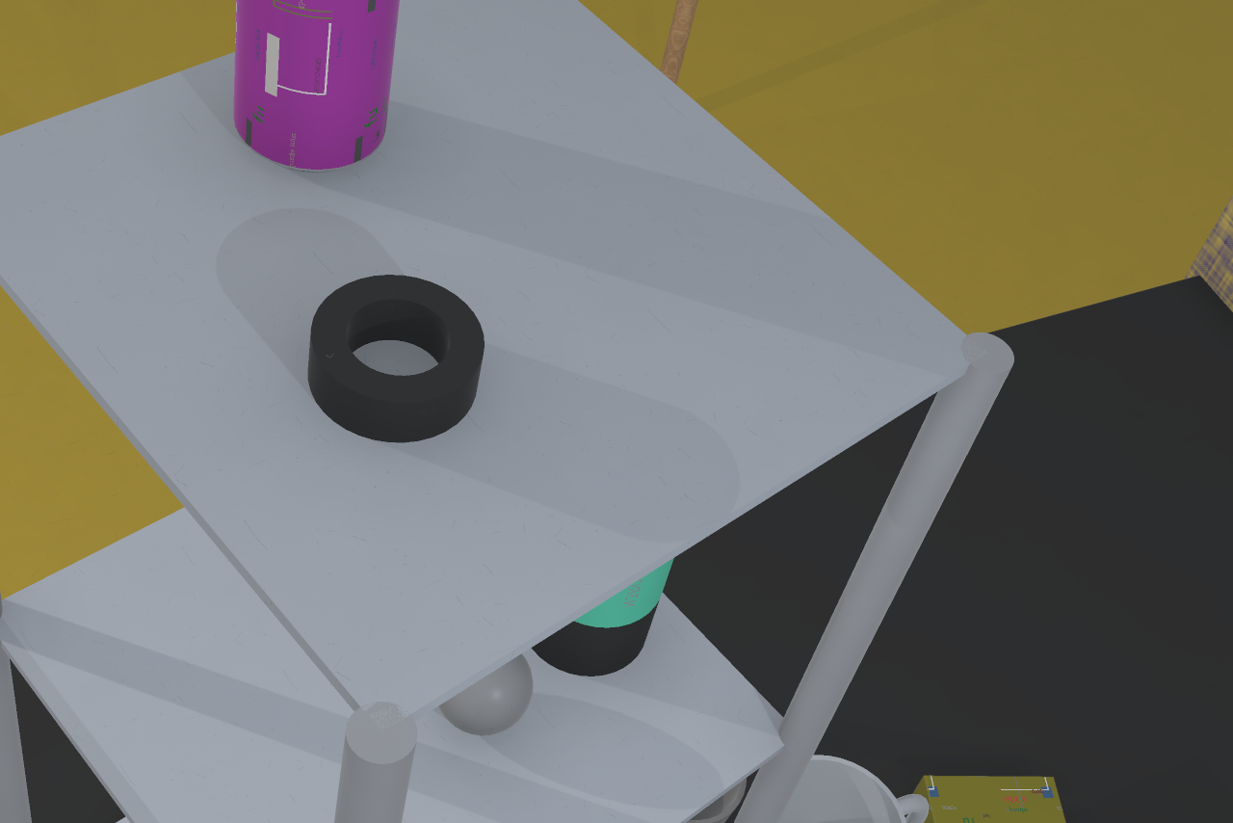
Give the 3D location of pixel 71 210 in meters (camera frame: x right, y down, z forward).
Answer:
(-0.179, -0.066, 0.592)

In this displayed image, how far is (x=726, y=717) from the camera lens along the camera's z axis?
81.7 cm

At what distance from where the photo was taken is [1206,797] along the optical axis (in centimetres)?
115.7

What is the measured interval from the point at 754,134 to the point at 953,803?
166.5cm

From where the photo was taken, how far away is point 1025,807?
1.094m

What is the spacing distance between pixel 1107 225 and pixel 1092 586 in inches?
58.43

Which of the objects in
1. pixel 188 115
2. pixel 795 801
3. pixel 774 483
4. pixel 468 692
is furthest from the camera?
pixel 795 801

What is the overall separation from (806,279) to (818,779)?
1.531 feet

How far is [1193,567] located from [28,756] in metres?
0.795

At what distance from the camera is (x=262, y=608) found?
811 mm

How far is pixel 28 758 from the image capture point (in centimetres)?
102.9

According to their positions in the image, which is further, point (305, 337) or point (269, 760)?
point (269, 760)

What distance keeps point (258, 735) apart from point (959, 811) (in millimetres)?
488

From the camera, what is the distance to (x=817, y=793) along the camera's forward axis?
103.3 centimetres

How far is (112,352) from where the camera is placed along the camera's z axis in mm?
556

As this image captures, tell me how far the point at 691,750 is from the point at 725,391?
26.3 centimetres

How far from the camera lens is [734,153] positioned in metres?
0.671

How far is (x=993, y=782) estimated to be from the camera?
3.613 feet

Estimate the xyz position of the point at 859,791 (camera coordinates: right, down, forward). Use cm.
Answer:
(13.7, 21.5, 101.6)

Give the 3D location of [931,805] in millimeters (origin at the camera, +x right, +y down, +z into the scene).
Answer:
(190, 237, 1083)

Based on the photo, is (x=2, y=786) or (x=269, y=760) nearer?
(x=269, y=760)

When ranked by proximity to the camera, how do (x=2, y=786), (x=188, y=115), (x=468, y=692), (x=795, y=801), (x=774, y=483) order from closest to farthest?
(x=774, y=483) < (x=188, y=115) < (x=468, y=692) < (x=2, y=786) < (x=795, y=801)

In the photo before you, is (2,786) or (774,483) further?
(2,786)
